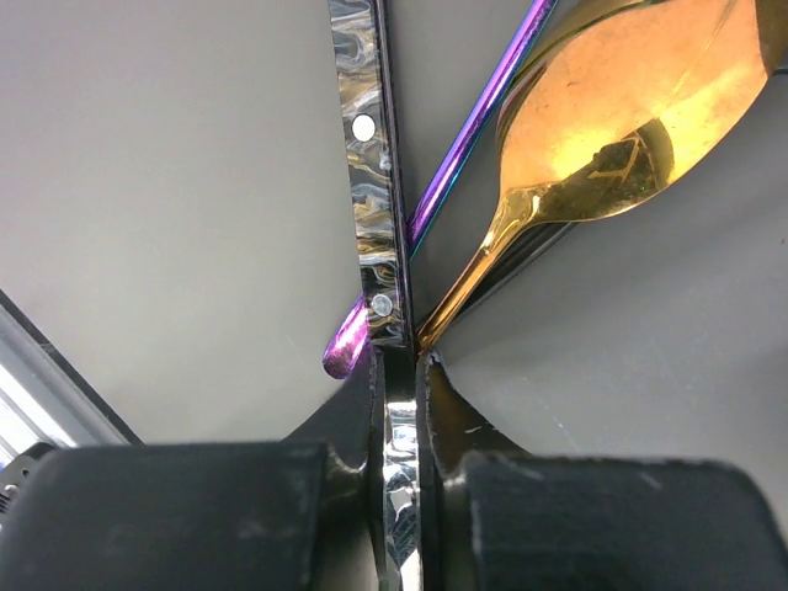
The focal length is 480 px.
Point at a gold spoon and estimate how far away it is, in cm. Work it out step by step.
Location: (619, 107)
Endpoints: (530, 66), (627, 210)
Apparent size = sqrt((627 - 530)^2 + (210 - 66)^2) = 174 px
Real size ≈ 3.8 cm
Depth = focal length * real size / apparent size = 480 * 3.8 / 174 = 10.5 cm
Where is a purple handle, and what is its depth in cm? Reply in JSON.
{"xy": [342, 351], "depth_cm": 15.4}
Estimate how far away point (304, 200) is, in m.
0.14
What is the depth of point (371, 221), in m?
0.11
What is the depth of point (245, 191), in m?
0.15
